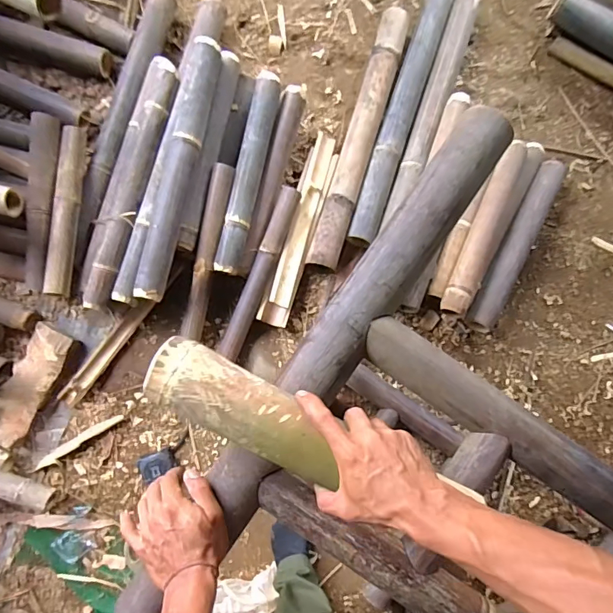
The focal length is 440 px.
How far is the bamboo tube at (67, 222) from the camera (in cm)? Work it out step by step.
Endpoints: (76, 126), (55, 296)
Actual size ≈ 39.2 cm
Size in the image = sqrt((76 - 55)^2 + (296 - 126)^2) = 171 px
Distance from the camera = focal length * actual size / size in the image = 440 * 39.2 / 171 = 100.9 cm
